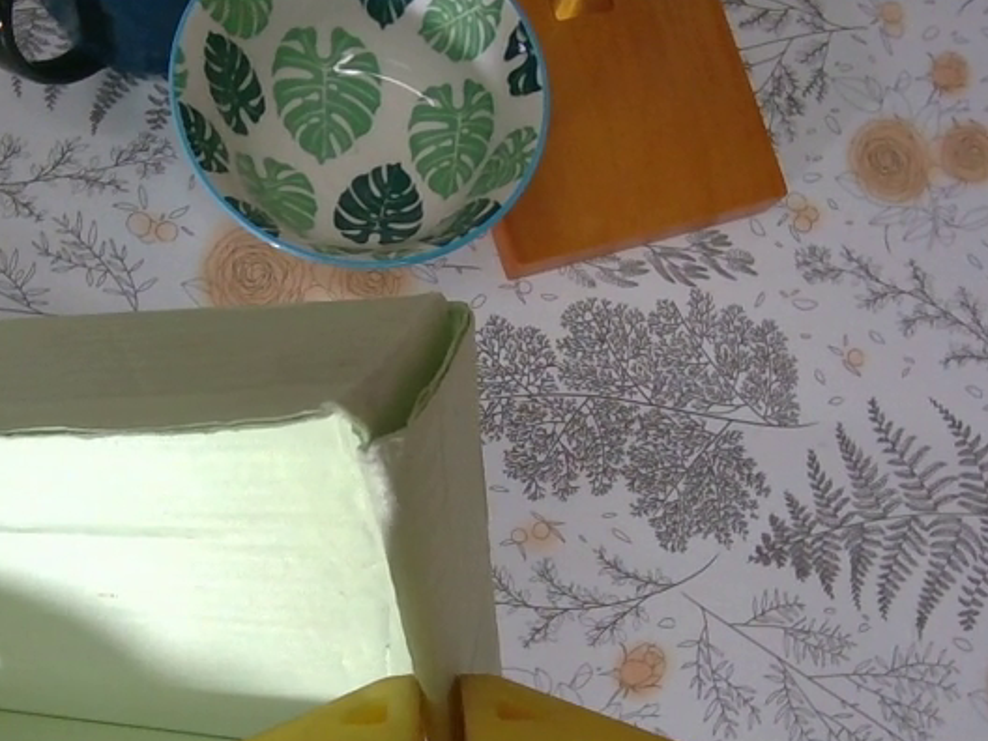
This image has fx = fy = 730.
If the gripper wants to steer clear of the leaf-patterned bowl @ column 362, row 118, which way should it move laterally?

right

Which horizontal direction does the leaf-patterned bowl @ column 362, row 118 take toward the orange wooden board @ column 633, row 118 in this image, right or left?

right

Would a 12 centimeters advance of the gripper push its fingertips past the spot where they're even with the leaf-patterned bowl @ column 362, row 118? Write 1 for yes and 0 for no.

0

